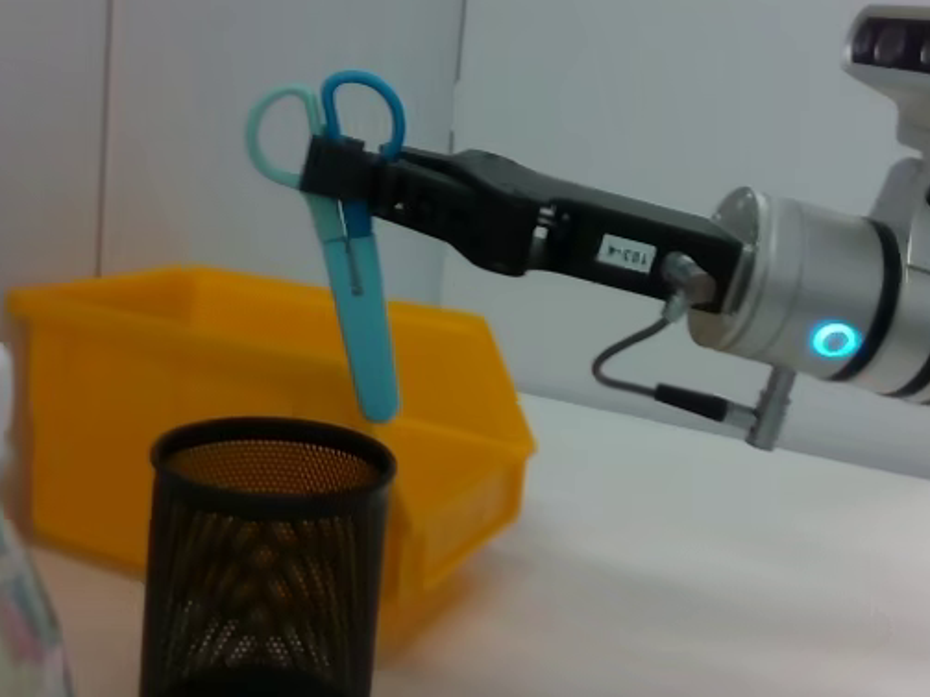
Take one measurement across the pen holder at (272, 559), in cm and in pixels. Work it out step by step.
True size ≈ 7.5 cm
Opposite edges: (148, 553), (381, 566)
Size in pixels = sqrt((381 - 148)^2 + (566 - 553)^2) = 233 px
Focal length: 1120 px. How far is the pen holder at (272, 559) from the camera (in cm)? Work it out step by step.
Distance from the camera = focal length * true size / size in pixels = 1120 * 7.5 / 233 = 36.1 cm
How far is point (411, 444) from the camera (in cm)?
57.9
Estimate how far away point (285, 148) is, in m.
0.712
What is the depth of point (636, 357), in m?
0.882
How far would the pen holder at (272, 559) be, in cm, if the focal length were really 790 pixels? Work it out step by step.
Distance from the camera = focal length * true size / size in pixels = 790 * 7.5 / 233 = 25.4 cm
